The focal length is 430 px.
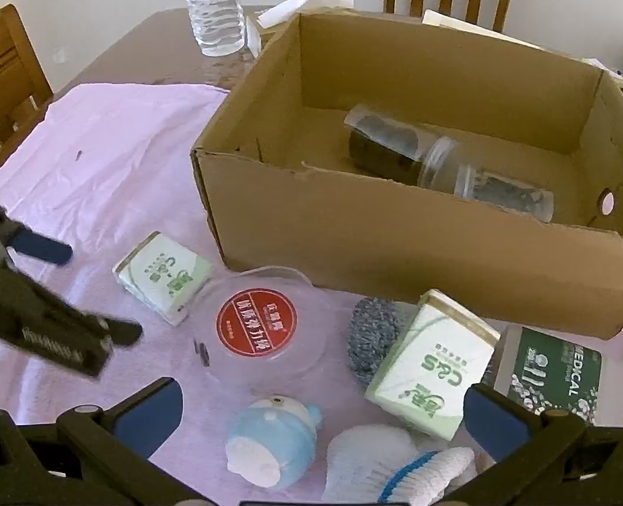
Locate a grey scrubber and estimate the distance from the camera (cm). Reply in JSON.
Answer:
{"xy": [374, 339], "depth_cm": 22.6}

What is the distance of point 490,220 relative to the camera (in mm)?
201

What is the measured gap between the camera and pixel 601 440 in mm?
69

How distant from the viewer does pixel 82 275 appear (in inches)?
12.10

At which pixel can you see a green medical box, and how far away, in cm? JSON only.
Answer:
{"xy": [557, 368], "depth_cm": 20.9}

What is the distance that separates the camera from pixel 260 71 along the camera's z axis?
0.293 m

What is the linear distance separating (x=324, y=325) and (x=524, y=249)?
133 millimetres

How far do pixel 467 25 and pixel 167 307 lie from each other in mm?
534

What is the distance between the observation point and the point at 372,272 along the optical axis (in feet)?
0.866

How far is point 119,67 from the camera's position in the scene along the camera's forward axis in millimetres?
542

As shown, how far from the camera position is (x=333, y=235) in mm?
245

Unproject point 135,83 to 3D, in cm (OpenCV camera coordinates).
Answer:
(-22.6, -22.0, 50.4)

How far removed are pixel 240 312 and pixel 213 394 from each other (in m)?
0.057

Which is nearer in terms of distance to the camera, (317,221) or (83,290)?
(317,221)

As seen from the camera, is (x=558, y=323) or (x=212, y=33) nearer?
(x=558, y=323)

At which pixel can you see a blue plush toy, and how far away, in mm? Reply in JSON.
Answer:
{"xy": [275, 444], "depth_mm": 190}

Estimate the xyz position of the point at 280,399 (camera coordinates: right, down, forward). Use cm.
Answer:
(-1.6, 7.4, 21.4)

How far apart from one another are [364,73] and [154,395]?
1.171ft

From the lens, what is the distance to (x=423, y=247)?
0.232 m

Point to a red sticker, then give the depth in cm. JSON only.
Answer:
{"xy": [256, 323], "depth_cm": 23.6}

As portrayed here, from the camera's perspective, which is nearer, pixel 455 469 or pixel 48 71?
pixel 455 469

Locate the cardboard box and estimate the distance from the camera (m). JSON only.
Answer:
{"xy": [428, 245], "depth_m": 0.229}

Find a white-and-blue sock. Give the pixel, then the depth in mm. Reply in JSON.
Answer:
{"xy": [398, 468], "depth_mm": 173}
